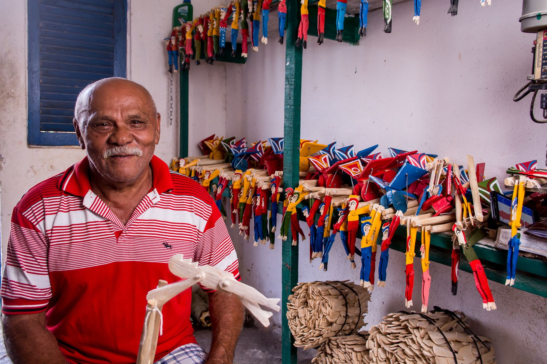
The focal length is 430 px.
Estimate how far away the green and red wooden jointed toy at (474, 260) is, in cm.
153.9
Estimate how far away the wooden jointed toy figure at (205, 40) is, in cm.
324.6
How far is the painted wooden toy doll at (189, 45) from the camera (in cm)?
345.1
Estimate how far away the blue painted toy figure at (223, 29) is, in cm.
293.8
